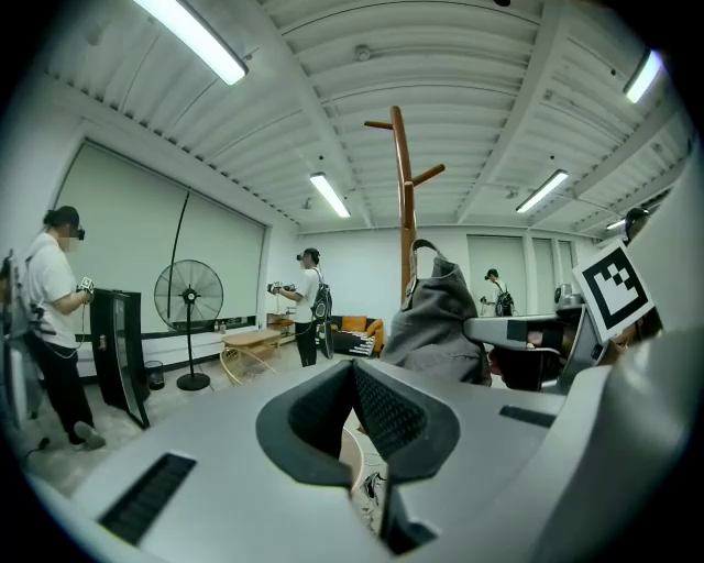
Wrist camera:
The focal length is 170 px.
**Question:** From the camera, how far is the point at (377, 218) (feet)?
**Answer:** 15.8

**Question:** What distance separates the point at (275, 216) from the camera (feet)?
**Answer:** 14.8

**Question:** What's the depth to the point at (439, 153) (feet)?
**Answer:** 7.2

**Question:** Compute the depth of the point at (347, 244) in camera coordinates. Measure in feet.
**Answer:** 17.2

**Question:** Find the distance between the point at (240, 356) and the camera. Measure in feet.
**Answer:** 8.5

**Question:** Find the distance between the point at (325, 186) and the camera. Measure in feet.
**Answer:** 8.6

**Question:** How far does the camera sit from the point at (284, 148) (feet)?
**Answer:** 7.3

